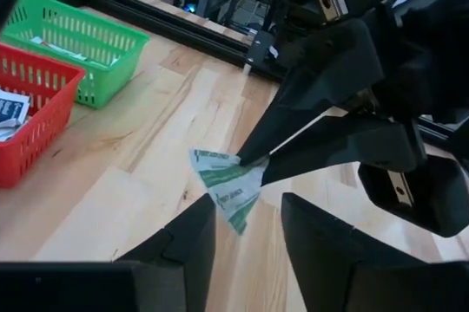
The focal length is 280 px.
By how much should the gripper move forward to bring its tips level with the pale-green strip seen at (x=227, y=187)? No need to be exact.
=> Close to 0.01 meters.
